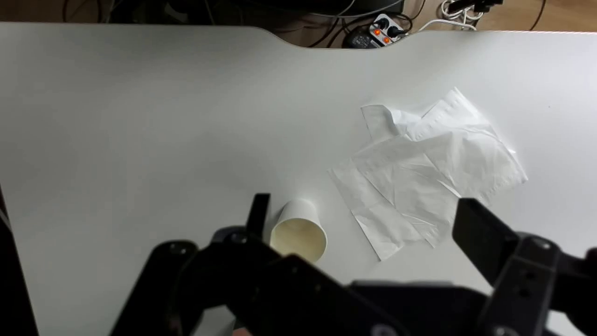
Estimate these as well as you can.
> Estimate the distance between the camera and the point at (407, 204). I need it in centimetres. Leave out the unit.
61.3
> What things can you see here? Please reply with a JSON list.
["white table", "white cup", "crumpled white sheets", "black gripper", "cables", "power strip with orange switches"]
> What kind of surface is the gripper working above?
It is working above a smooth white tabletop.
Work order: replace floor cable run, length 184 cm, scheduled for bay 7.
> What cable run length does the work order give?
184 cm
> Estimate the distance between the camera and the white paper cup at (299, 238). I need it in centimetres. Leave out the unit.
60.4
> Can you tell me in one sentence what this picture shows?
A black gripper is held over a white table with a white cup and some crumpled, thin white sheets on it, with cables on the floor beyond the table's edge.
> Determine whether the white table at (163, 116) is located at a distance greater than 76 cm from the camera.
no
